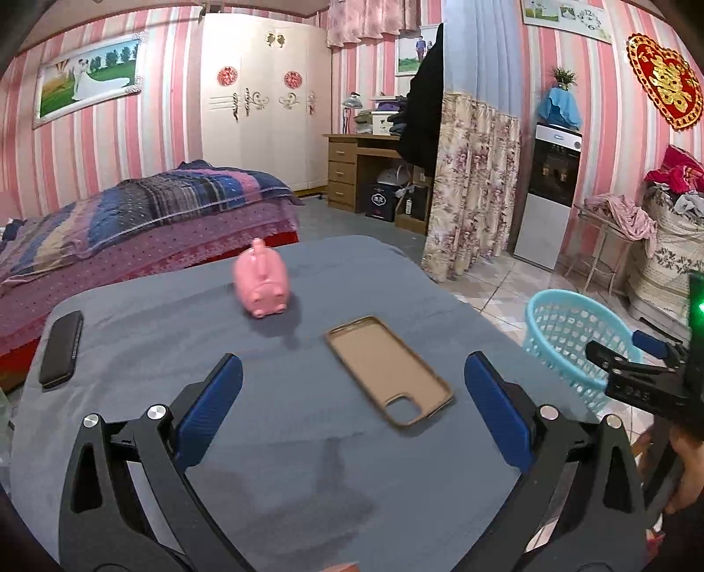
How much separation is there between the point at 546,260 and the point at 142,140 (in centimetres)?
380.1

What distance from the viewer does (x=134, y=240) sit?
2.705 ft

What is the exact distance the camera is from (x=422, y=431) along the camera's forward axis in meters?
0.212

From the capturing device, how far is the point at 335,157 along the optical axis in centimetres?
236.1

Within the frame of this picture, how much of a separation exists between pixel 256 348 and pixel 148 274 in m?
0.965

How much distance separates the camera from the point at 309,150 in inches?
110.81

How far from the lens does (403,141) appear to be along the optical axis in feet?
5.632

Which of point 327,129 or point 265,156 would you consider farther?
point 327,129

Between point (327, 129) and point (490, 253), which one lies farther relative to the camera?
point (327, 129)

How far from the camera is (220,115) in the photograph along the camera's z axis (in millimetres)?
1964

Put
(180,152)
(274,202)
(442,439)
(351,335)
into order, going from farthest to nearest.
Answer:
(180,152) > (274,202) > (351,335) > (442,439)

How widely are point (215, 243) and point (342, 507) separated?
1181 millimetres

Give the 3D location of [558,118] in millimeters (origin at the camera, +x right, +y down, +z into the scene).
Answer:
(1438, -1128, 1219)

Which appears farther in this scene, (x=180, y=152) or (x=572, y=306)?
(x=180, y=152)

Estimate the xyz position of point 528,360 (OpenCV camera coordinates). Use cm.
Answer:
(22.4, 10.2, 28.2)

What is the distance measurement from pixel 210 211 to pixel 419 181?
1481 mm

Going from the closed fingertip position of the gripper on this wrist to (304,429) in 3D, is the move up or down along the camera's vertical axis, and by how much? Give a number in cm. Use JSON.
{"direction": "down", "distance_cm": 9.8}

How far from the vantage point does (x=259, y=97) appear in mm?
2135

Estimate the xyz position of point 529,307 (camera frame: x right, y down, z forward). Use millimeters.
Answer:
(282, 43, 363)

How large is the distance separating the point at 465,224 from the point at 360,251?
94.4 centimetres

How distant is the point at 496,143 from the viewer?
3.844 feet

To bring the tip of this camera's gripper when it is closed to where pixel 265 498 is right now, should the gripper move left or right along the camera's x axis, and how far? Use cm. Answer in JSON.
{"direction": "left", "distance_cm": 6.6}

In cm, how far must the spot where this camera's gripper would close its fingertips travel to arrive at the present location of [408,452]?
13.8

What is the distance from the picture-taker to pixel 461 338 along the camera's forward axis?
1.052 feet

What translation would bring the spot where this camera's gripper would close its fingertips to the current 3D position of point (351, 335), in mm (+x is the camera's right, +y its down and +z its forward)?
(0, 31, 188)

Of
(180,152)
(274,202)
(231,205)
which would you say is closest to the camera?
(231,205)

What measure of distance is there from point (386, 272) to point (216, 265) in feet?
0.985
